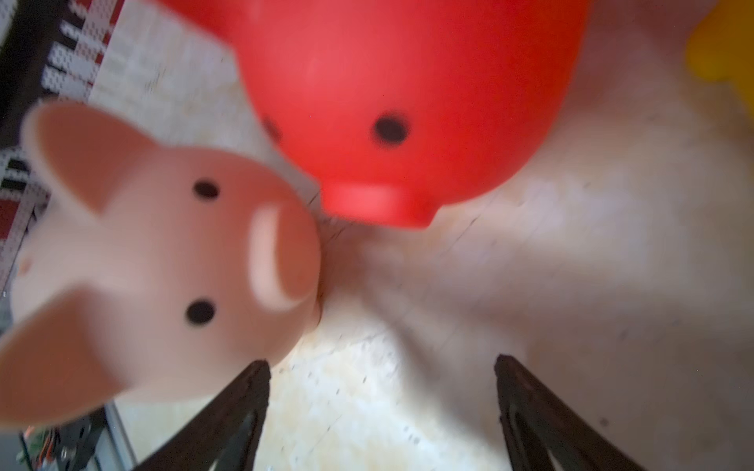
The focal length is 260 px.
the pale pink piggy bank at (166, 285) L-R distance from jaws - left 3 inches
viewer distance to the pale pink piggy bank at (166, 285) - 3 inches
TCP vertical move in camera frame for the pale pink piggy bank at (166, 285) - up
